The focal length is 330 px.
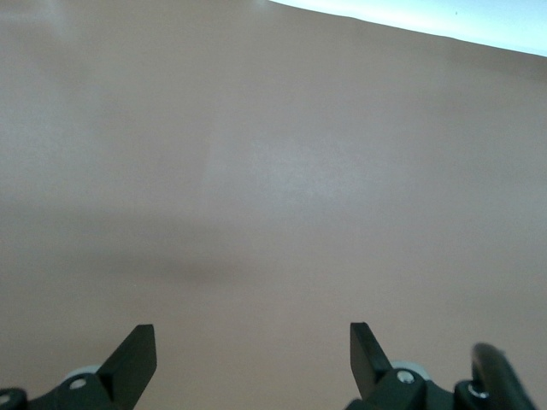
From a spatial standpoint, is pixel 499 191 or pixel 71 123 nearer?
pixel 71 123

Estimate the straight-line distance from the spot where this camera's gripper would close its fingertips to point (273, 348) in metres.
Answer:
0.501

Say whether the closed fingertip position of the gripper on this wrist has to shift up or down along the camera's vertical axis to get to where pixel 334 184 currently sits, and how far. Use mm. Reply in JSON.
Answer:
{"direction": "up", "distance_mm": 100}

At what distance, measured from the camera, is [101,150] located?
0.587 metres

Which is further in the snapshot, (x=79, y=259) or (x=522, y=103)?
(x=522, y=103)

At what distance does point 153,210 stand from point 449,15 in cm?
66.4

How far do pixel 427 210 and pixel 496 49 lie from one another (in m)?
0.343

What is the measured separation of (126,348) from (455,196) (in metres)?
0.667

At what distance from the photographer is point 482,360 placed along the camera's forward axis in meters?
0.109

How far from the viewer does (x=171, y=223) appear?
601 millimetres

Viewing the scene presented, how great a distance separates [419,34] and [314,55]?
0.689 ft

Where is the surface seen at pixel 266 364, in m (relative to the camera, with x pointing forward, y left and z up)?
(0.618, 0.018, -0.297)

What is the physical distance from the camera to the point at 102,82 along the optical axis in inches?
23.02

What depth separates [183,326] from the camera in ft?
1.972

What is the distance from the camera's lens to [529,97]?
2.130 ft

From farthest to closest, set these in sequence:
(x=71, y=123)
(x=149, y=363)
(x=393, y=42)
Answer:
(x=393, y=42)
(x=71, y=123)
(x=149, y=363)

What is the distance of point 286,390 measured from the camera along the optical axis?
0.622 meters

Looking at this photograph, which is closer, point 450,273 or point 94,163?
point 94,163

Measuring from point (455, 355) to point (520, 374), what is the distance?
14.5 centimetres

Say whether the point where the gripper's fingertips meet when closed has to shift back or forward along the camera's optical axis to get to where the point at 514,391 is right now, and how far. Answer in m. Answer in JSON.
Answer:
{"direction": "back", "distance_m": 0.071}

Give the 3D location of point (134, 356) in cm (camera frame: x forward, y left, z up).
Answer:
(12.7, 5.5, -5.8)

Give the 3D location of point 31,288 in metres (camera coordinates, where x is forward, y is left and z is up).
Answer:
(0.571, 0.427, -0.143)

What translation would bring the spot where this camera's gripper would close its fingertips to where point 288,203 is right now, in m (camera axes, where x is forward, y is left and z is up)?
(0.456, -0.035, 0.065)

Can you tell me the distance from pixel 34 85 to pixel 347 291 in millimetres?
676

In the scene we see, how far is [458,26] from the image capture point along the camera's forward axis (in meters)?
0.632

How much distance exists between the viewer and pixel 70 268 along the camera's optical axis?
580 mm

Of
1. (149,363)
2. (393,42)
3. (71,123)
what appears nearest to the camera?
(149,363)
